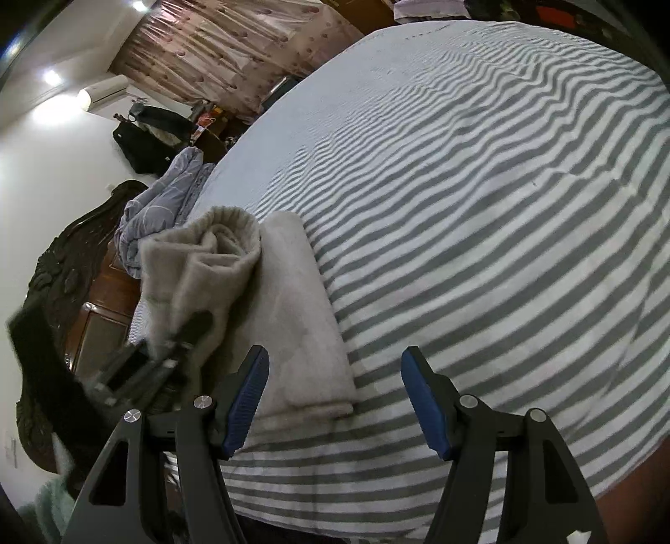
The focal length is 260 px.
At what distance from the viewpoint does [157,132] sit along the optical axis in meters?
1.707

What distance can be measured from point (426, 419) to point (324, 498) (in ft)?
0.361

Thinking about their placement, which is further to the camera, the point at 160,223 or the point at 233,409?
the point at 160,223

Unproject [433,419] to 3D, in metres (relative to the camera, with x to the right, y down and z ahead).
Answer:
(0.033, 0.044, 0.071)

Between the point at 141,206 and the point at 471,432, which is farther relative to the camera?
the point at 141,206

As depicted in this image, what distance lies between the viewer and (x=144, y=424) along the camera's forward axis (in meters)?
0.056

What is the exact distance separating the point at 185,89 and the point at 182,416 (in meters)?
3.822

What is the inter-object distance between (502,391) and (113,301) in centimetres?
168.8

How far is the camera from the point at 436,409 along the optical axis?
71 mm

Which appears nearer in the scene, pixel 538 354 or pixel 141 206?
pixel 538 354

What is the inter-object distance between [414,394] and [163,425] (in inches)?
3.63

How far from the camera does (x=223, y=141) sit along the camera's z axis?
8.284ft

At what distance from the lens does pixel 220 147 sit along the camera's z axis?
2.322m

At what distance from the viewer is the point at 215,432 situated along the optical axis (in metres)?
0.064

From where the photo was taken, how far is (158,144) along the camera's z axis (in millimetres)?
1764

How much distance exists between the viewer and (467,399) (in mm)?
72

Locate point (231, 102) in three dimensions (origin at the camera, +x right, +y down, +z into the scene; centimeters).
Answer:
(-128.1, -229.9, 253.0)
